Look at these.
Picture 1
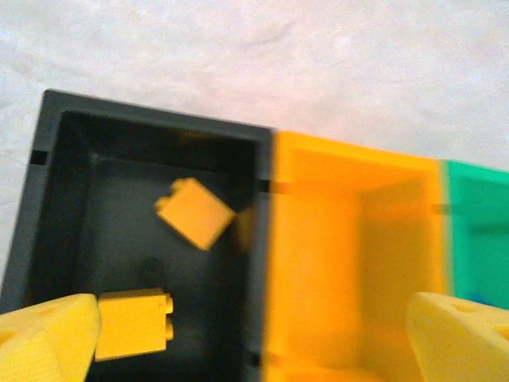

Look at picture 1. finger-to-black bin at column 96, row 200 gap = 0.169 meters
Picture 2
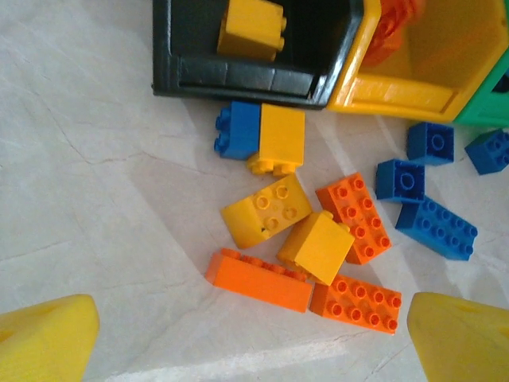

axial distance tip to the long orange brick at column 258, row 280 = 0.082 meters
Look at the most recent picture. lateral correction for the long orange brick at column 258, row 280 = 0.005 meters to the right
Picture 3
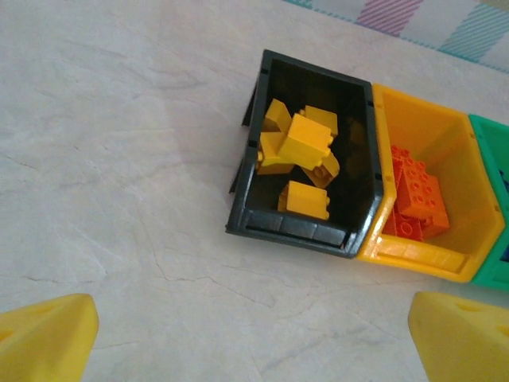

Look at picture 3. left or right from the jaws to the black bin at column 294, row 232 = Right
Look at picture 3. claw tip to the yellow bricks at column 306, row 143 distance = 0.211 meters
